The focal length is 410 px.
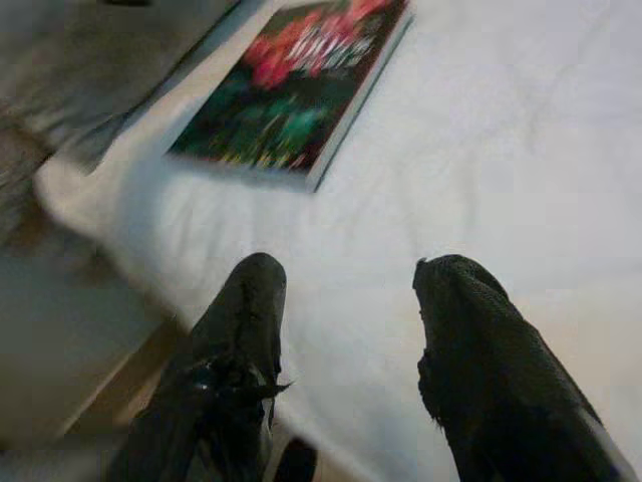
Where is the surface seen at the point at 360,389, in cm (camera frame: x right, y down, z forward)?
(2.0, 7.5, 20.3)

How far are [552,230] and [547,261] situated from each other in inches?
0.67

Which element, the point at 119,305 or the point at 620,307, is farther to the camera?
the point at 119,305

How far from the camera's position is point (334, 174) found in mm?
258

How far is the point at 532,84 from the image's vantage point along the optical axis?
245 mm

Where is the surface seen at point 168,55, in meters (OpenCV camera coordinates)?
(-0.160, -0.191, 0.427)

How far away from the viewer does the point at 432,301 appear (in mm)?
91

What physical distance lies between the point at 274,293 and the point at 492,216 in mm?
156

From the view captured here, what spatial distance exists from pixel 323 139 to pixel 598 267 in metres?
0.171

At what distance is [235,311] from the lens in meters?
0.074

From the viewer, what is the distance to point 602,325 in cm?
16.7

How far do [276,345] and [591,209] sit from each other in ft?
0.594

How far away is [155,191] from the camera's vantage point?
0.329 meters

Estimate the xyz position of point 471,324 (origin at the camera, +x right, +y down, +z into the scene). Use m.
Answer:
(0.027, 0.015, 0.072)

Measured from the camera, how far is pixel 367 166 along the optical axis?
0.826ft

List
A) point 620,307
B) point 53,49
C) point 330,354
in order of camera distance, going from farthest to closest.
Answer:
point 53,49, point 330,354, point 620,307

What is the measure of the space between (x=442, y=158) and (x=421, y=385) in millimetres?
170

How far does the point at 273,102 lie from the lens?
1.031ft

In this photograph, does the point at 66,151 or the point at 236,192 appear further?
the point at 66,151

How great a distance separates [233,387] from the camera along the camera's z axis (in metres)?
0.064

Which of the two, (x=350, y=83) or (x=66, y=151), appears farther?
(x=66, y=151)

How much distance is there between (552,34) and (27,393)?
3.387ft

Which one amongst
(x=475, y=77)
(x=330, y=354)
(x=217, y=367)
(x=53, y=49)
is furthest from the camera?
(x=53, y=49)
